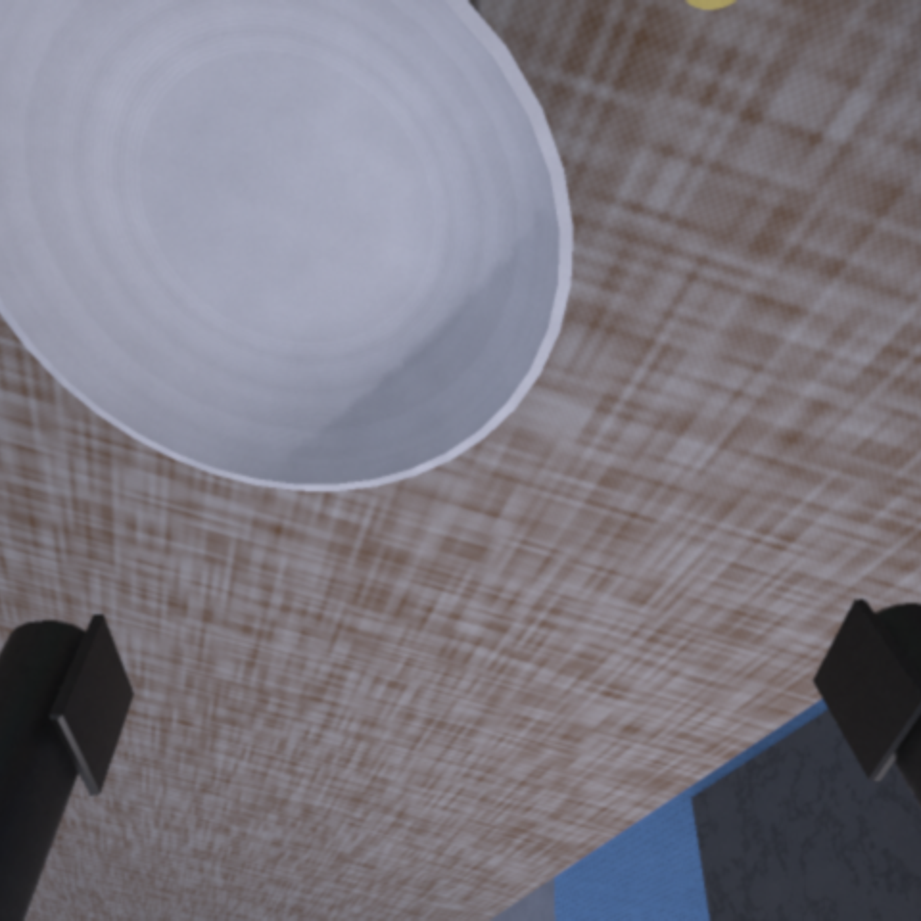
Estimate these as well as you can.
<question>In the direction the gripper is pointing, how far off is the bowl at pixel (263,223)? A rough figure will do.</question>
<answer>Looking down the gripper's axis, the fingertips are behind the bowl by 15 centimetres.</answer>
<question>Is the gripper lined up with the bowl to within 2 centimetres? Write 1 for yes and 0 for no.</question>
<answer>0</answer>
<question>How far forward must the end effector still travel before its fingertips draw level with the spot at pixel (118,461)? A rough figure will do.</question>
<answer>Counting only the direction the gripper points, the spot at pixel (118,461) is ahead of the jaw tips by 18 centimetres.</answer>
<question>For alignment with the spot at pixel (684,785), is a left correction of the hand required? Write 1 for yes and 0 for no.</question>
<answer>0</answer>
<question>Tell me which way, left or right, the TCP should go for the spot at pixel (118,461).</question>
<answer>To grasp the spot at pixel (118,461), the jaws have to slide left.</answer>
